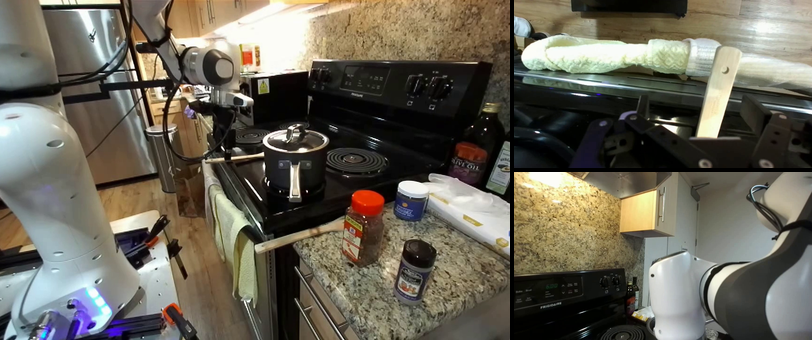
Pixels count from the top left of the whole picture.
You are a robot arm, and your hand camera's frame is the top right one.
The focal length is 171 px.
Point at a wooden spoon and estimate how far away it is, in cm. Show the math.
Position in the image: (719, 93)
Endpoints: (706, 89), (729, 96)
Apparent span = sqrt((729 - 706)^2 + (96 - 89)^2) = 24 px
Real span ≈ 2.5 cm
Distance = focal length * real span / apparent span = 171 * 2.5 / 24 = 17.8 cm
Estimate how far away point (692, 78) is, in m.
0.327
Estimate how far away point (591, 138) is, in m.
0.093
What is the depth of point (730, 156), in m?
0.083
